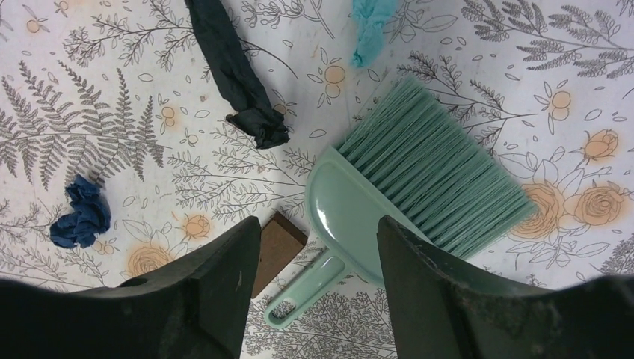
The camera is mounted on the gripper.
Q1. From the wrist camera view, is the dustpan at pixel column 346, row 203 on the gripper's left side? Return a boolean.
A1. false

Q2. What is the forward (approach-axis) distance from the jaw tips to the dustpan?
A2. 47 mm

Q3. Figure out whether the green brush at pixel column 408, row 171 lies left or right of the hand.
A3. right

